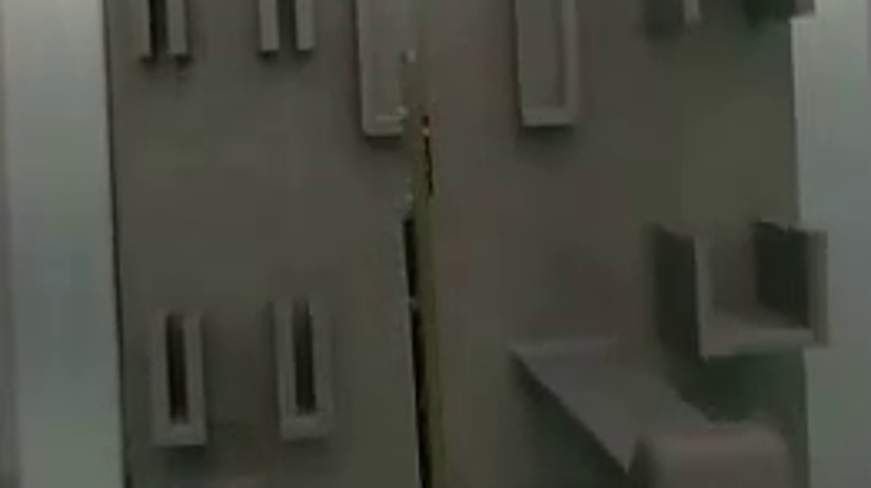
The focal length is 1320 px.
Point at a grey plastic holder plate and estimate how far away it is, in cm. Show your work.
Position in the image: (596, 24)
Endpoints: (120, 266), (817, 237)
Size in the image = √((817 − 120)² + (266 − 237)²) = 698 px
Actual size ≈ 20.1 cm
Depth = focal length × actual size / size in the image = 1320 × 20.1 / 698 = 38.0 cm
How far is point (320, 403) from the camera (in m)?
0.371
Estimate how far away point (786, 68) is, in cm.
40.5
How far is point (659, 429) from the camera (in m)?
0.283
